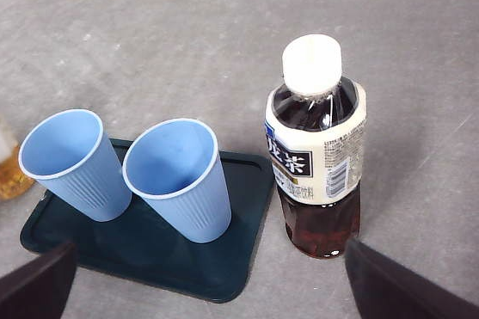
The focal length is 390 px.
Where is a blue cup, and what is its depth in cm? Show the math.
Location: (67, 152)
Edge pixels: (36, 127), (131, 192)
Span in pixels = √((131 − 36)² + (192 − 127)²) = 115 px
Real span ≈ 11.7 cm
Depth = focal length × real span ÷ span in pixels = 390 × 11.7 ÷ 115 = 39.7 cm
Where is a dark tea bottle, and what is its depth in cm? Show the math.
Location: (316, 113)
Edge pixels: (268, 146), (362, 146)
Span in pixels = 362 − 268 = 94 px
Real span ≈ 5.7 cm
Depth = focal length × real span ÷ span in pixels = 390 × 5.7 ÷ 94 = 23.6 cm
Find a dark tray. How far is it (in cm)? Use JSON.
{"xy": [138, 247], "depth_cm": 39.9}
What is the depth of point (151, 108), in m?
0.524
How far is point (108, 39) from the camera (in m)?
0.649
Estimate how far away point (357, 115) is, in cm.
22.2
